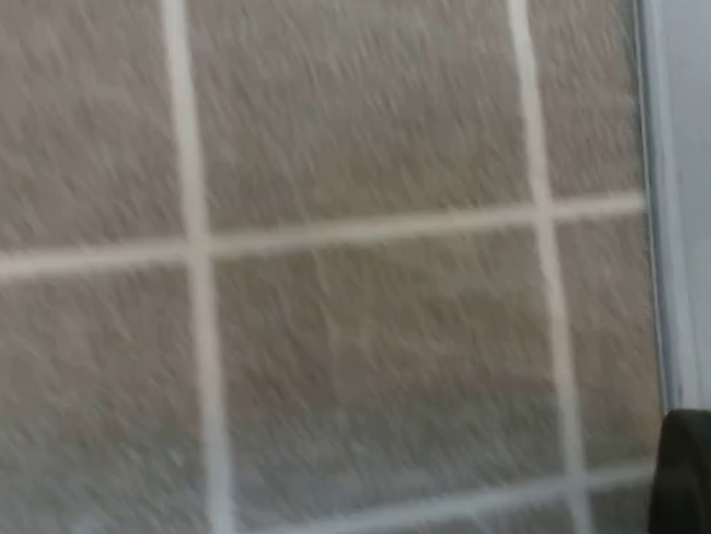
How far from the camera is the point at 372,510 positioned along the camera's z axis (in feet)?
0.41

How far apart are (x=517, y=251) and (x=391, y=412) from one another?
0.03 m

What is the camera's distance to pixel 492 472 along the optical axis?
128 millimetres

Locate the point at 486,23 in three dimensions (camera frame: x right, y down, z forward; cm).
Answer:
(2.1, -3.8, 13.6)

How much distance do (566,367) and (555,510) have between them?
0.02 m

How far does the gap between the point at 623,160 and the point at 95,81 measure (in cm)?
8.1

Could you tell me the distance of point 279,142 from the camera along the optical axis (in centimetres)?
12.7

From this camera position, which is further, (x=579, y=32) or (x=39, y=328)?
(x=579, y=32)

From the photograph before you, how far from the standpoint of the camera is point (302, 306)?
12.5cm

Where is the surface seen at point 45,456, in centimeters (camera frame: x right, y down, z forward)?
(-4.0, 2.5, 11.5)

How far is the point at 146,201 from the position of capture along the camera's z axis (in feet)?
0.40

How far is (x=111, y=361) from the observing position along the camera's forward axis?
0.389 ft

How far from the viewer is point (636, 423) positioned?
13.4 cm

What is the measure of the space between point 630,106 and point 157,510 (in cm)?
9.4

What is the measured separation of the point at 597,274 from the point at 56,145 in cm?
8.2

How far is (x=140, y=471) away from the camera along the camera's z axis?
11.8cm

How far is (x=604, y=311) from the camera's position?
135 mm

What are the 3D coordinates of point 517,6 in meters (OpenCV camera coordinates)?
(0.026, -0.041, 0.137)

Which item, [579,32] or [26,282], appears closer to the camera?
[26,282]

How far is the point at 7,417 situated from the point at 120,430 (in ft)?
0.05
